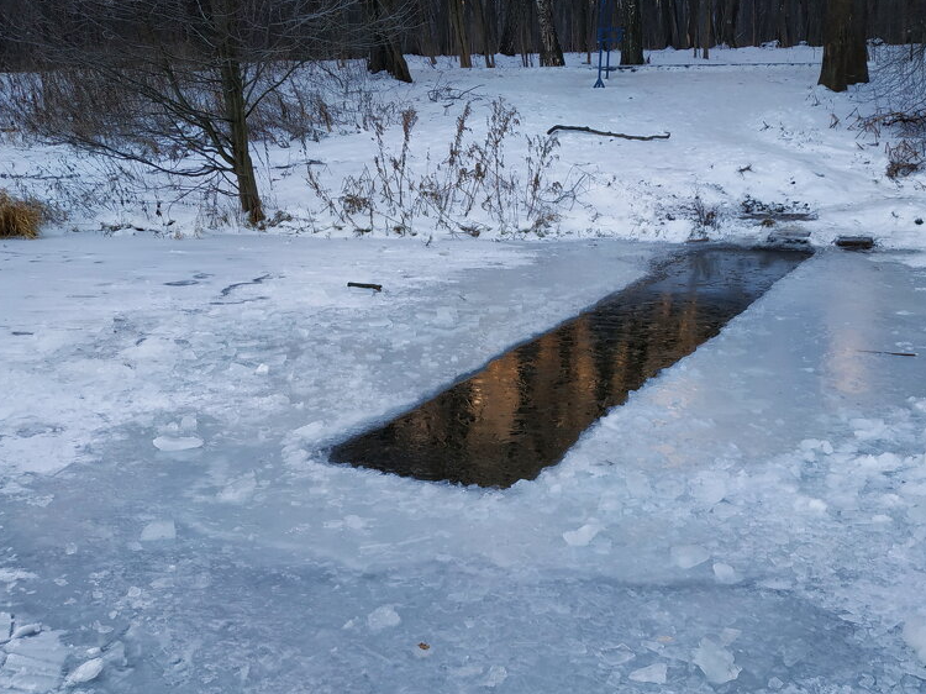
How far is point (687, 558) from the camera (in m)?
2.645
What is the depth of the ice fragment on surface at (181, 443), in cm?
359.6
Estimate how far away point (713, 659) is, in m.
2.143
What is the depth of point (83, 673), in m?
2.131
